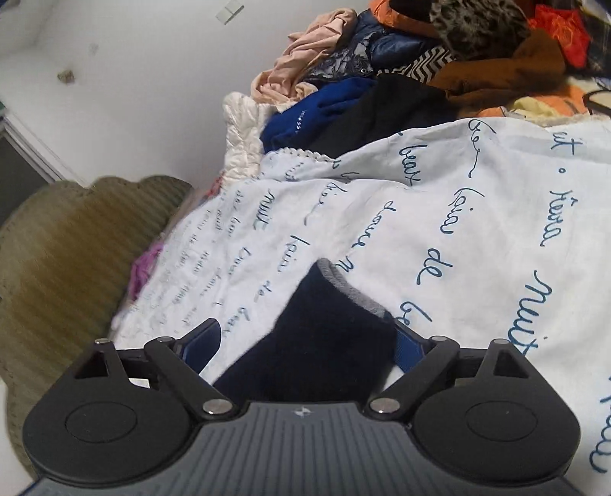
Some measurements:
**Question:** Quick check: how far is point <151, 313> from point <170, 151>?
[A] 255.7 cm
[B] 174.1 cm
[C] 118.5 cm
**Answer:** B

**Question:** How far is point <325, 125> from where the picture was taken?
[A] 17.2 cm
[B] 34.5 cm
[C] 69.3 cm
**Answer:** B

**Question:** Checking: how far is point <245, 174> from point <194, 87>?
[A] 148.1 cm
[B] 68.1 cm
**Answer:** A

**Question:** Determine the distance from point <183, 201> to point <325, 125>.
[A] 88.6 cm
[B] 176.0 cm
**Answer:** B

